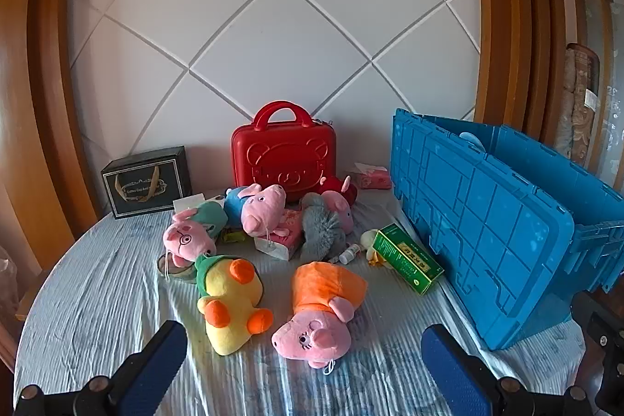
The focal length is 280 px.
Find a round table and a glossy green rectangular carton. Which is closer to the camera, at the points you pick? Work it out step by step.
Round table: at (227, 415), depth ~ 34.0 cm
Glossy green rectangular carton: at (408, 257), depth ~ 53.7 cm
Depths: 34.0 < 53.7
Answer: round table
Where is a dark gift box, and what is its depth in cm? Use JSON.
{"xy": [146, 184], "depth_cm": 75.5}
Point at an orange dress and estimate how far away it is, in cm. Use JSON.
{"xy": [326, 287], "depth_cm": 45.1}
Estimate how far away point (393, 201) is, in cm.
80.3
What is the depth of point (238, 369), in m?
0.41
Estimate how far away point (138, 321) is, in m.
0.48
